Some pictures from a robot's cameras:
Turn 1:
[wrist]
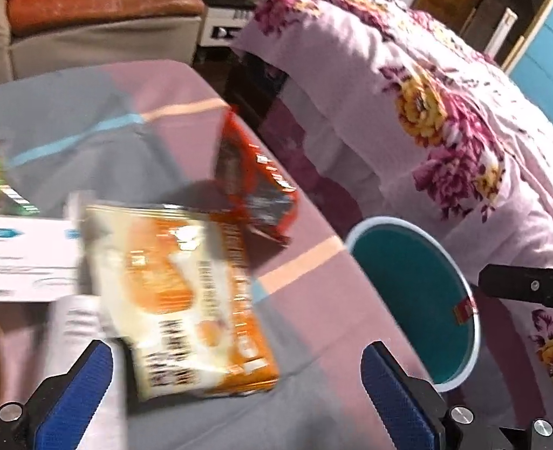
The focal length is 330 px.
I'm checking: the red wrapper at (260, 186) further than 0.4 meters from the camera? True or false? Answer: false
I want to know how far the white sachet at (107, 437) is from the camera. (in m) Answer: 0.110 meters.
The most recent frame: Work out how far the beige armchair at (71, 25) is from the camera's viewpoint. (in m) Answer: The depth is 0.704 meters.
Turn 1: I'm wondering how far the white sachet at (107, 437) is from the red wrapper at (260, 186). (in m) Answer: My estimate is 0.166 meters.
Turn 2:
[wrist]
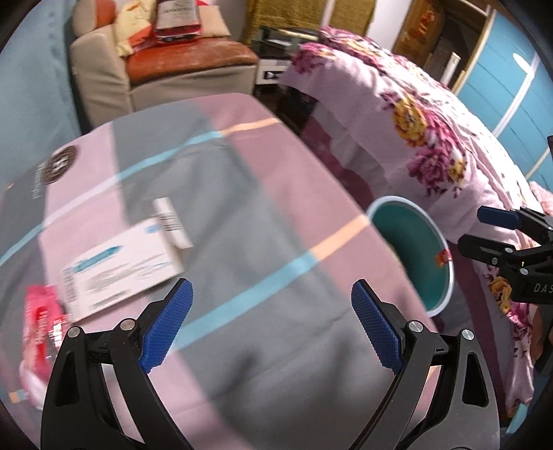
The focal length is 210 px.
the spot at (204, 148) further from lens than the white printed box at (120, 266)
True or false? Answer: true
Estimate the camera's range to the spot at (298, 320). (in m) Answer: Roughly 0.172 meters.
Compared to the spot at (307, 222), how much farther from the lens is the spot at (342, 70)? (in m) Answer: Around 0.232 meters, I think.
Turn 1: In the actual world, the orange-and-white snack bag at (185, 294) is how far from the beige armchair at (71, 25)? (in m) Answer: Roughly 0.974 meters.
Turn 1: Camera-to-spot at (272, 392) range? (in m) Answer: Roughly 0.192 meters from the viewpoint.
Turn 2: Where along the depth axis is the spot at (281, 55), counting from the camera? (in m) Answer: I'd estimate 1.114 meters.
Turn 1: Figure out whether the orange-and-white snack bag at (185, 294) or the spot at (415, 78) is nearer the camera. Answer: The orange-and-white snack bag at (185, 294).
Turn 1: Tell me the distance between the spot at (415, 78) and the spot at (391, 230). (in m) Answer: About 0.277 meters apart.
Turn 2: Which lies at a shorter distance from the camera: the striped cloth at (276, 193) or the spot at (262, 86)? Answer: That's the striped cloth at (276, 193).
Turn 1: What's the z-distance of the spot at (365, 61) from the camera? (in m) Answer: Maybe 0.531 meters.
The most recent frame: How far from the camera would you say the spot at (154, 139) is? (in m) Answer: That's 0.252 meters.
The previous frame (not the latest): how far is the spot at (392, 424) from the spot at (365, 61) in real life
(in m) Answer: It's about 0.583 meters.
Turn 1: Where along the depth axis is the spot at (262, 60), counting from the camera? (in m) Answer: I'd estimate 0.698 meters.
